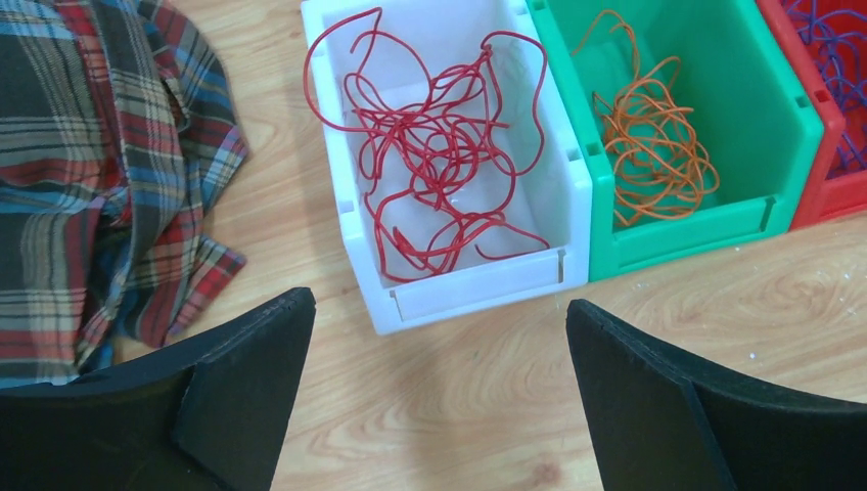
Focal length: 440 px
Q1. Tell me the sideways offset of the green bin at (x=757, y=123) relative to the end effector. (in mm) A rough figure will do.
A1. right: 173 mm

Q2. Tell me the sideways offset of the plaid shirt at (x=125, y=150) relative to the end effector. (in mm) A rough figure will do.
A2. left: 172 mm

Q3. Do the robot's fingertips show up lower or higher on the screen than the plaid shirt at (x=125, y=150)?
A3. lower

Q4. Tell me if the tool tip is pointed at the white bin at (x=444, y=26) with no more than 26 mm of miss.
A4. yes

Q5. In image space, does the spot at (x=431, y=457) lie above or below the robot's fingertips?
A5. below

